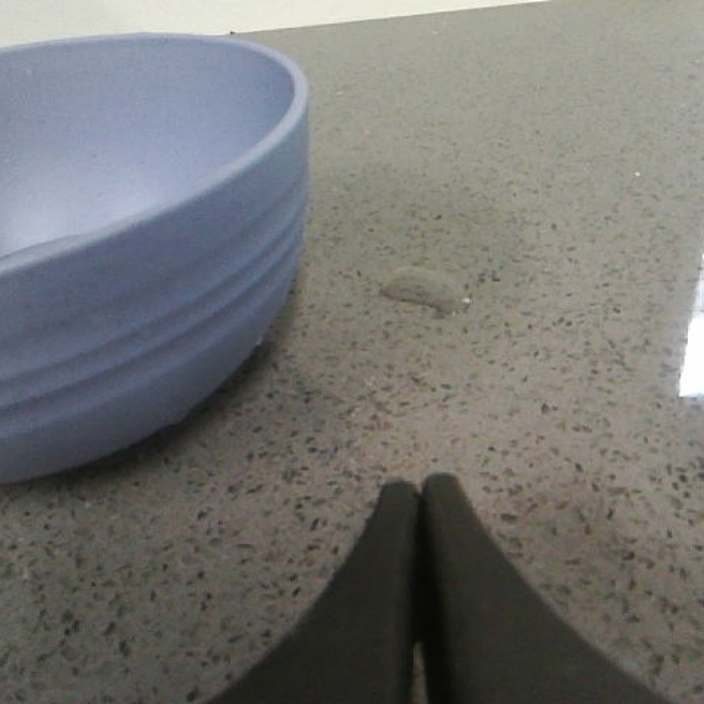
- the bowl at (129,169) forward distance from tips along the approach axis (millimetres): 125
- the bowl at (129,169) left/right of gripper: left
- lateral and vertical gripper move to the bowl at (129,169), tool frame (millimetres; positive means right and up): [-87, 42]
